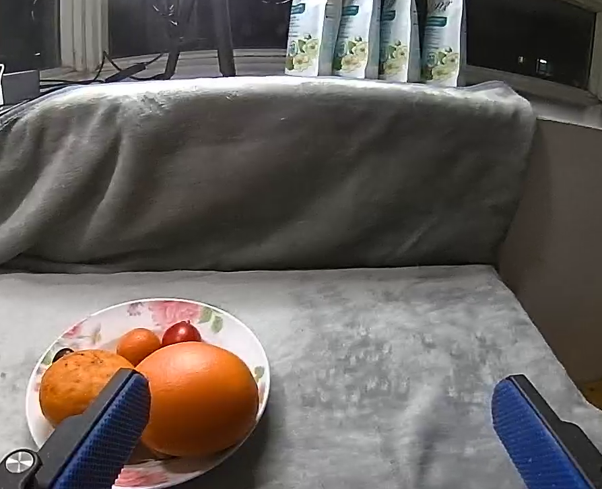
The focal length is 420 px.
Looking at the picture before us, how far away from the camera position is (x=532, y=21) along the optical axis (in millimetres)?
1003

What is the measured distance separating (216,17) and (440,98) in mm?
266

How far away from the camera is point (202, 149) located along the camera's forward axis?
0.385 metres

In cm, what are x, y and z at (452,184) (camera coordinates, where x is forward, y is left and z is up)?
(40.9, -15.7, 6.4)

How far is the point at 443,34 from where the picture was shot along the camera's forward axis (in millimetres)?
498

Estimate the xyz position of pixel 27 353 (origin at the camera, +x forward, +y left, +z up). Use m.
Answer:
(0.310, 0.251, -0.096)

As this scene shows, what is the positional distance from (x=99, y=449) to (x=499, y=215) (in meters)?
0.443

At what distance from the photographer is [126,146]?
37.3 cm

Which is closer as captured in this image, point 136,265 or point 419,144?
point 419,144

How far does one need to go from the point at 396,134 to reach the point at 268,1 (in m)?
0.867

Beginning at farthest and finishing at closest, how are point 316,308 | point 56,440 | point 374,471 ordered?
point 316,308
point 374,471
point 56,440

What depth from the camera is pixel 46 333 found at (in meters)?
0.336

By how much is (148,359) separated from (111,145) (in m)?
0.247

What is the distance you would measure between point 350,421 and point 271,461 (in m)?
0.063

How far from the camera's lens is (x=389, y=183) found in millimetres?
409

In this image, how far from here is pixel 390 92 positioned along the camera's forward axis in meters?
0.376

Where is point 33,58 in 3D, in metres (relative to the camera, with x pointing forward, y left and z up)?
(0.869, 0.727, 0.505)

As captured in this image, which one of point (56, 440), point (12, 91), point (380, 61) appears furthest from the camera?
point (380, 61)

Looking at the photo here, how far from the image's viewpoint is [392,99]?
1.231 feet

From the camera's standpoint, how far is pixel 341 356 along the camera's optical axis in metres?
0.326

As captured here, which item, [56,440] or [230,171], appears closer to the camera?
[56,440]

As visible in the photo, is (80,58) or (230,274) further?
(80,58)

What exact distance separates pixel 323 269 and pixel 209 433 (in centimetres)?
27.3
